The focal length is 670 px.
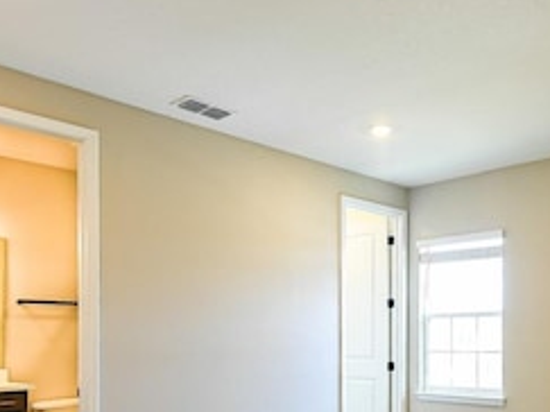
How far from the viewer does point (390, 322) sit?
622 centimetres

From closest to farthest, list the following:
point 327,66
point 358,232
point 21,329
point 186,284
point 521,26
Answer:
1. point 521,26
2. point 327,66
3. point 186,284
4. point 21,329
5. point 358,232

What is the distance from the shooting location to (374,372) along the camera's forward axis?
623 cm

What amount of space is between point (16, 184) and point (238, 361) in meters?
2.38

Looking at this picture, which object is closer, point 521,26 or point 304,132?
point 521,26

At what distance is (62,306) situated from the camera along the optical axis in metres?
5.82

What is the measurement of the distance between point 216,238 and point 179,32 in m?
1.73

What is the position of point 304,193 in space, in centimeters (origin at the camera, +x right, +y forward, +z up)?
(27, 541, 9)

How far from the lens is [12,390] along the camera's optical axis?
4.97 m

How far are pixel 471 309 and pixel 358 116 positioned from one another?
7.63 ft

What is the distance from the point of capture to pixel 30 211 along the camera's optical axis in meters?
5.80

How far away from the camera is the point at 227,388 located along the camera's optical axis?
15.3 ft

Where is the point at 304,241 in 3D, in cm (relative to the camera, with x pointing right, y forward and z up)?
(26, 533, -29)

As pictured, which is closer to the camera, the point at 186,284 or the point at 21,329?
the point at 186,284

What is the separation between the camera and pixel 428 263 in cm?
611

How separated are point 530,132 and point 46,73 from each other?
3111 mm

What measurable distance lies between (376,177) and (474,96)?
6.84ft

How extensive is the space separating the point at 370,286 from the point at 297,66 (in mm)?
3248

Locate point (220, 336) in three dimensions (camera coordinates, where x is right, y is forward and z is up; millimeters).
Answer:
(-355, 4697, -921)

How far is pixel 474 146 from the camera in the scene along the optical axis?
498 centimetres

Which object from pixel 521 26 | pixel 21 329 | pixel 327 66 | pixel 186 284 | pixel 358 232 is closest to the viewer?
pixel 521 26

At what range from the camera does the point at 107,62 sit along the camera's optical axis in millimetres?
3816

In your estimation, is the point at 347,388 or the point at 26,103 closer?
the point at 26,103
